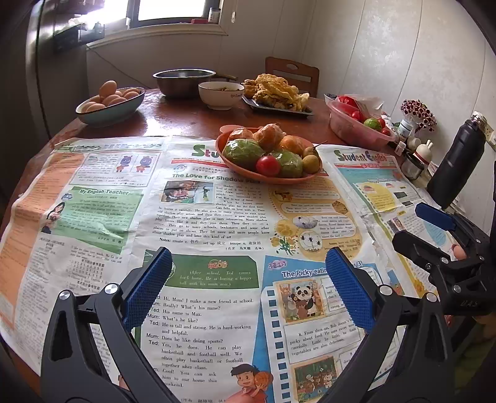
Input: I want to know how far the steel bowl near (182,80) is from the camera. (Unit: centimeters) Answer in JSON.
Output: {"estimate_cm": 40.5}
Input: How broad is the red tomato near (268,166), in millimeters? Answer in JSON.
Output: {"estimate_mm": 30}
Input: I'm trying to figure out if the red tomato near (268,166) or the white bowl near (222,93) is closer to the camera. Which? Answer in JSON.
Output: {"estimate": "red tomato"}
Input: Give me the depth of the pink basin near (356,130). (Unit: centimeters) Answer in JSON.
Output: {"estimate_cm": 37.5}
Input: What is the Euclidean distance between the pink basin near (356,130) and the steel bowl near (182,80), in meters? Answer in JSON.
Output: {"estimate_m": 0.449}
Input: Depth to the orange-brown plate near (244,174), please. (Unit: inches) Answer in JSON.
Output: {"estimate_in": 9.0}
